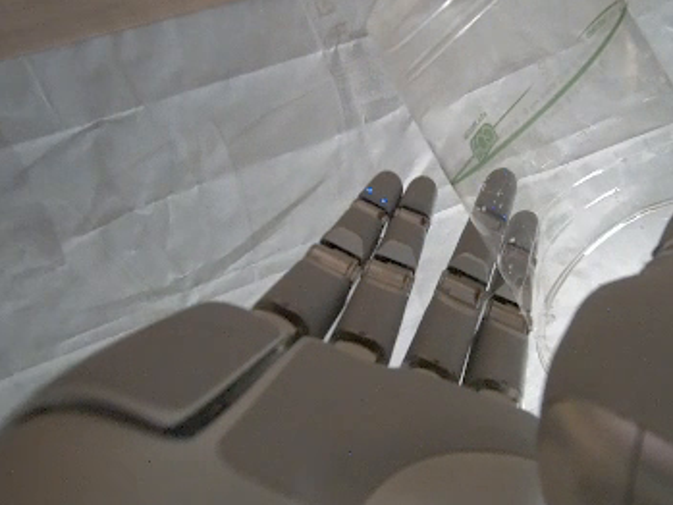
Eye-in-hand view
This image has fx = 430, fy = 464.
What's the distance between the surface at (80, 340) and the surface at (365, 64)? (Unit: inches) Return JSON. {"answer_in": 21.0}
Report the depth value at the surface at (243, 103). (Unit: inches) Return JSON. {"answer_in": 24.8}
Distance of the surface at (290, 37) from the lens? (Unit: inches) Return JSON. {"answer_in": 24.0}
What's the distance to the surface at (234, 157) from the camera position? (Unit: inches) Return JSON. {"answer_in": 25.4}
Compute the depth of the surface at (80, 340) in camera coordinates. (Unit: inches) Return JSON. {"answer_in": 28.1}
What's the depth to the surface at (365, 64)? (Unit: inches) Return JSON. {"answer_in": 24.1}
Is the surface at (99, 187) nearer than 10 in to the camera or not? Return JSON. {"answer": false}
